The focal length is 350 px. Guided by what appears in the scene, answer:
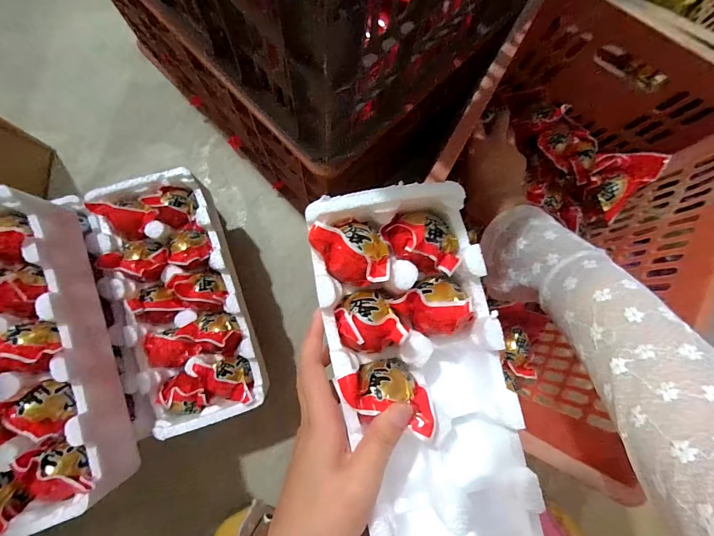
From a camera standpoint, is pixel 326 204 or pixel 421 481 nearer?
pixel 326 204

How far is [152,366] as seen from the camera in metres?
0.394

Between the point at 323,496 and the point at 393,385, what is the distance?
79mm

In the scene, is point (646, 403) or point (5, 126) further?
point (5, 126)

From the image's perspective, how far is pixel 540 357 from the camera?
1.751 feet

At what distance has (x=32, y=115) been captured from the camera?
55.9cm

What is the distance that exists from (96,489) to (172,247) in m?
0.238

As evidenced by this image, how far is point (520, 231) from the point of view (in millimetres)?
361

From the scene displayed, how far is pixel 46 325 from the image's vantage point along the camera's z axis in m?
0.309

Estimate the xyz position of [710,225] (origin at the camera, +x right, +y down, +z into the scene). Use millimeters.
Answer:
(375, -45, 367)

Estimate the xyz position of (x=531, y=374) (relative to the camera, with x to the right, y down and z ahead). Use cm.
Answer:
(25.5, 15.7, 50.6)

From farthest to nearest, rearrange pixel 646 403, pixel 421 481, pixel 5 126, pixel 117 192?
pixel 5 126 → pixel 117 192 → pixel 421 481 → pixel 646 403

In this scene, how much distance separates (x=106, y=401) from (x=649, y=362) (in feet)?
1.471

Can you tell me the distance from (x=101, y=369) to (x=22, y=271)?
0.114m

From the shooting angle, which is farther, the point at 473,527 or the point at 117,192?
the point at 117,192

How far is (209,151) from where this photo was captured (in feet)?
1.860

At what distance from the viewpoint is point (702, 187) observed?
1.343 ft

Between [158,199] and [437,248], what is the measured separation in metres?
0.328

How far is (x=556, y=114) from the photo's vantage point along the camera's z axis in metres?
0.499

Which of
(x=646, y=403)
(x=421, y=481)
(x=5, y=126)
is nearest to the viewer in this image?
(x=646, y=403)

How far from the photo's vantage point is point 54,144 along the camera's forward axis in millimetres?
556

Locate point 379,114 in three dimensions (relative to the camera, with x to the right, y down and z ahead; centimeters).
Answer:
(2.0, -14.3, 32.1)

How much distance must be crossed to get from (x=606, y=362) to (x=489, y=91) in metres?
0.269
